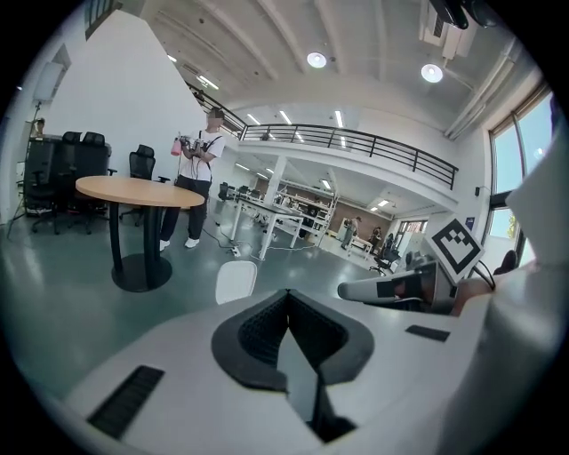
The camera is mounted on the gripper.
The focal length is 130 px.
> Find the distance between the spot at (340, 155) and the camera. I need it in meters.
~3.11 m
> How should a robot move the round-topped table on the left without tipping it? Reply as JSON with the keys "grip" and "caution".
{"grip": "hold the support column or opposite sides of the top", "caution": "keep it upright and move it slowly, without pushing down on one edge"}
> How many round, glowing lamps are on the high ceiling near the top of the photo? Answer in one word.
Two
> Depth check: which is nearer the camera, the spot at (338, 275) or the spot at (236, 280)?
the spot at (236, 280)
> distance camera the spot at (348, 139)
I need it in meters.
~3.27 m
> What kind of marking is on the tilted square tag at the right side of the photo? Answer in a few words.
A black-and-white fiducial marker pattern
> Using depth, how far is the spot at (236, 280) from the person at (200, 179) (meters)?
~1.36 m
